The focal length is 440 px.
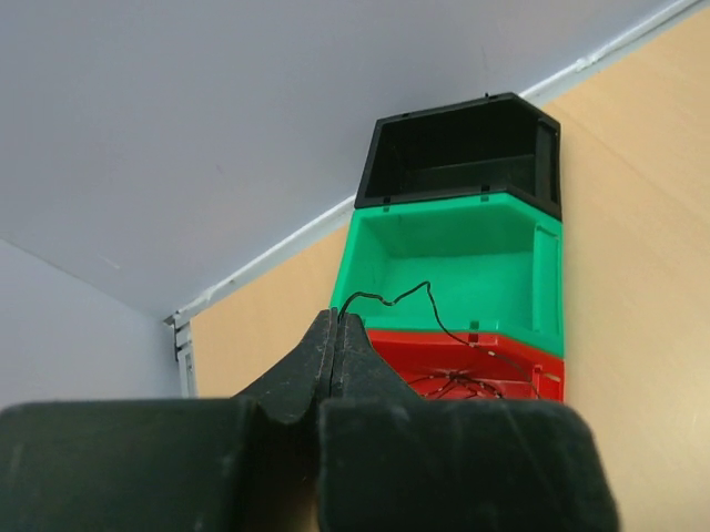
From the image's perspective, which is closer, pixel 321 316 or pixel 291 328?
pixel 321 316

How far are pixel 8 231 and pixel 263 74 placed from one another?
0.296 m

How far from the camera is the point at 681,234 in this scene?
1.158 feet

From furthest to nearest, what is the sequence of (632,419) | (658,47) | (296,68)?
(658,47)
(296,68)
(632,419)

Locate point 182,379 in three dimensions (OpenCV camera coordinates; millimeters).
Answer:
(-213, 130, 525)

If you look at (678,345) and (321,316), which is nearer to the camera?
(321,316)

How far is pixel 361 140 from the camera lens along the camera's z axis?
19.27 inches

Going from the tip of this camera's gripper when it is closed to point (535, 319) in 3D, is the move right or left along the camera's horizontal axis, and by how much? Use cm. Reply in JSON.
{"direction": "right", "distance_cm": 13.9}

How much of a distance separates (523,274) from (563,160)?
0.451ft

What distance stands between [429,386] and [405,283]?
0.110 metres

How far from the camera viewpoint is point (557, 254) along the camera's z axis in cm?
35.6

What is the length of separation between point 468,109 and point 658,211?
193 millimetres

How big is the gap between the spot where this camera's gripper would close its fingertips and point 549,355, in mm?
219

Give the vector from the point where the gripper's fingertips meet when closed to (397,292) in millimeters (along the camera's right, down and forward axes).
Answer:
(46, 4, 289)

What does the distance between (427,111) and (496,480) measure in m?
0.456

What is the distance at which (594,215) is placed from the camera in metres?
0.394

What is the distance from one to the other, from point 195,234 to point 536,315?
0.380m

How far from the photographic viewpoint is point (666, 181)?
15.00 inches

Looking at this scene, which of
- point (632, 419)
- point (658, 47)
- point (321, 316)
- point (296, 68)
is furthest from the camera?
point (658, 47)

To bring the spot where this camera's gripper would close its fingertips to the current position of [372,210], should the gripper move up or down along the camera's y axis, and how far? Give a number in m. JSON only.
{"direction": "up", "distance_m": 0.075}

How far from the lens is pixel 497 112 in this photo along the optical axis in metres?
0.421

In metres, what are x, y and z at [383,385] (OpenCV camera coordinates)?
(0.005, 0.022, 0.084)

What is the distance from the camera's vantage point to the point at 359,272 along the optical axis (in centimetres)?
40.2

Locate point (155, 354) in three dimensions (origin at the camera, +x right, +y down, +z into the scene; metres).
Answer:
(-0.251, 0.102, 0.535)

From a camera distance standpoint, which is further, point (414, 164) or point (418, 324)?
point (414, 164)

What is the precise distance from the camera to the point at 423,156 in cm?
48.8

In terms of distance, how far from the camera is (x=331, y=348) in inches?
4.22
